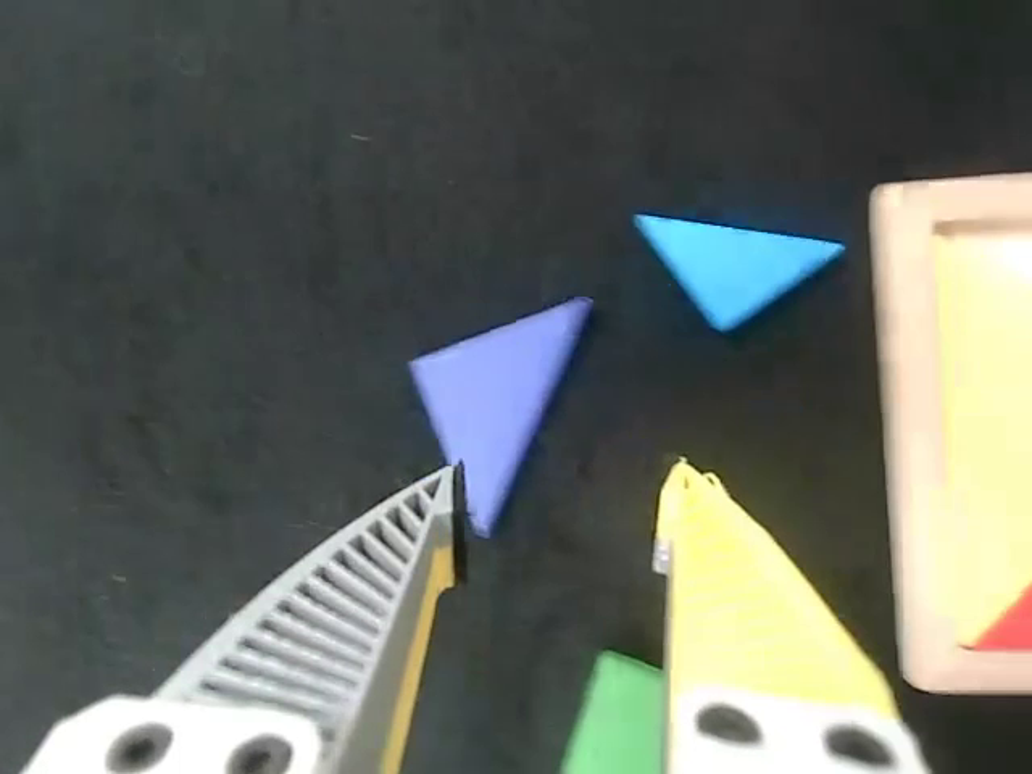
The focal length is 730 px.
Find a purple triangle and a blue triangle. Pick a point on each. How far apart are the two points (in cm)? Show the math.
Purple triangle: pixel (486, 386), depth ≈ 18.3 cm
Blue triangle: pixel (732, 270), depth ≈ 17.4 cm
Gap across the image ≈ 6.5 cm
Depth gap = 18.3 - 17.4 = 0.9 cm
Total distance = √(gap across the image² + depth gap²) = √(6.5² + 0.9²) = 6.6 cm
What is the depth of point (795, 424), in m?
0.181
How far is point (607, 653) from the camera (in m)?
0.187
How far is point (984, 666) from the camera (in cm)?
17.6
